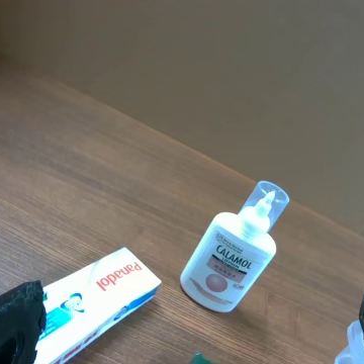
Is 30 cm more than the distance from the fingertips to the small calamol bottle at [235, 260]? Write 1 for yes and 0 for no.
=> 1
If I wanted my jaws lined up with the Panadol box at [98, 293], how far would I slide sideways (centimetres)? Use a full sentence.
=> To be in line with the Panadol box at [98, 293], the fingertips should slide 8.1 cm to the left.
Measured only along the gripper's pointing direction, how far away from the fingertips is the Panadol box at [98, 293] (centimetres)? Use a full sentence.
=> Along the tool axis, the Panadol box at [98, 293] sits beyond the tool tip by 11.7 cm.
